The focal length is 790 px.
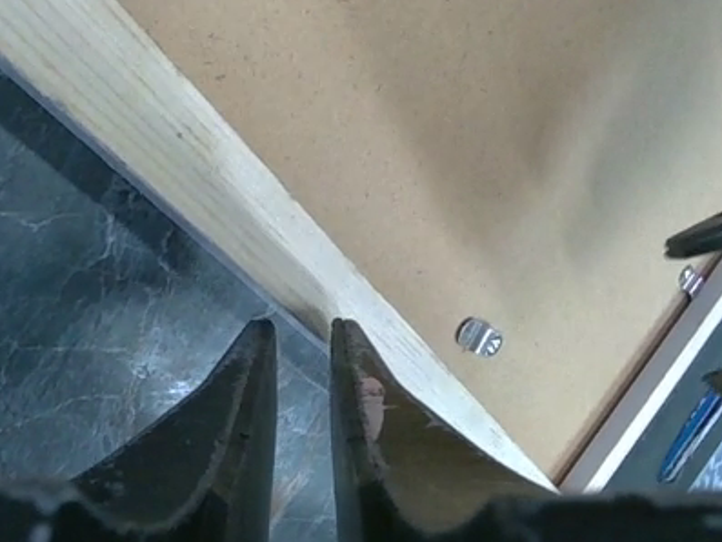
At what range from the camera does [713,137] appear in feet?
0.839

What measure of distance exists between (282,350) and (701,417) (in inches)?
11.21

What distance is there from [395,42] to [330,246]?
40mm

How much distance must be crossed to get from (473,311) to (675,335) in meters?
0.131

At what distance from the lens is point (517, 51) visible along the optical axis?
171 mm

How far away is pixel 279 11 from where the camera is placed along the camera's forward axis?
4.93 inches

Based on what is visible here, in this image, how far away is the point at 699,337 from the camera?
0.987ft

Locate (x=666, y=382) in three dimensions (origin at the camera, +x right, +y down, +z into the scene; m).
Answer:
(0.112, 0.041, 0.299)

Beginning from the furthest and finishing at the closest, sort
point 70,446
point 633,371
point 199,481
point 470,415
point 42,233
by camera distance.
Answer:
point 633,371
point 470,415
point 70,446
point 42,233
point 199,481

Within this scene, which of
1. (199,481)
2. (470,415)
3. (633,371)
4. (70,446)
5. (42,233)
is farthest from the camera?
(633,371)

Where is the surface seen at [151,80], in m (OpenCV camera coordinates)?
(-0.029, -0.027, 0.107)

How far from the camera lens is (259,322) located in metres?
0.141

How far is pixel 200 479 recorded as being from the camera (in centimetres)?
7.7

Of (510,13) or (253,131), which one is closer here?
(253,131)

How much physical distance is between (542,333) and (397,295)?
2.84 inches

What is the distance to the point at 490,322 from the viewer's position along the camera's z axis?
0.693 ft

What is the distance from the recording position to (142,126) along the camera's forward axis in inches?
4.29

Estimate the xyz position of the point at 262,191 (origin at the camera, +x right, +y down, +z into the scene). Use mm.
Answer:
(-17, -13, 131)

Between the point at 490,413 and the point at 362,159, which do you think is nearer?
the point at 362,159

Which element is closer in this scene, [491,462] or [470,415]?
[491,462]

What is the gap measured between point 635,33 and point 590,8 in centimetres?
2.4

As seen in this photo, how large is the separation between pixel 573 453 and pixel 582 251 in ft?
0.304

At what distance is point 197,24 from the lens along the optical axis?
0.381ft
